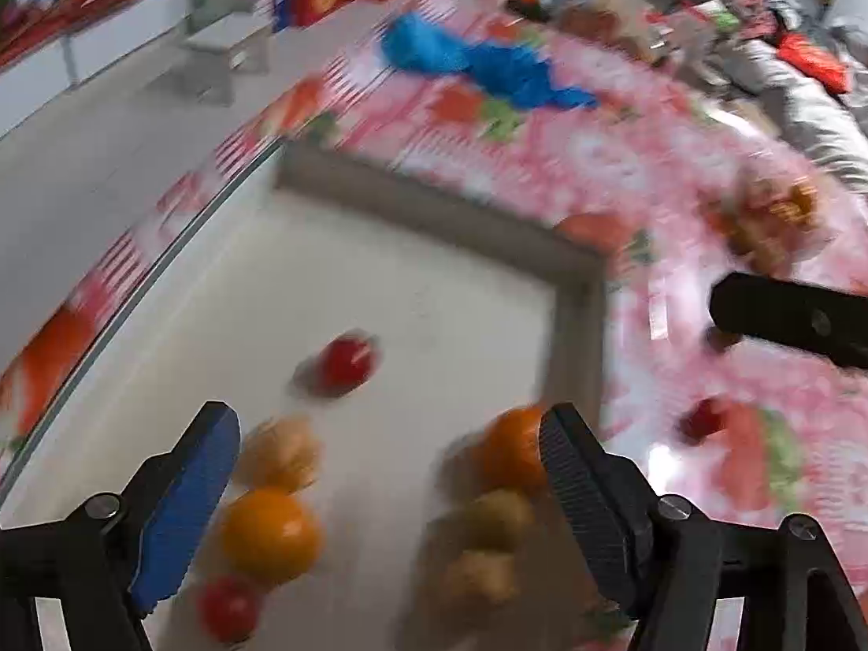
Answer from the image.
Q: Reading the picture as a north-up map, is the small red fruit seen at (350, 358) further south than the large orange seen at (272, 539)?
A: no
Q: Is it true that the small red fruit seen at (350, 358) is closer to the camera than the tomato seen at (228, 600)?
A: no
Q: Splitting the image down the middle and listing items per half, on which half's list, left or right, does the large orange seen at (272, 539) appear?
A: left
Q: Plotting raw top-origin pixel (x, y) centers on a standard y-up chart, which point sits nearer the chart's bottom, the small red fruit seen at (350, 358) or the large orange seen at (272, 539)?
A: the small red fruit
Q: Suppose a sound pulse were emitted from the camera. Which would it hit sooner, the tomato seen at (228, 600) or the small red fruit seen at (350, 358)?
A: the tomato
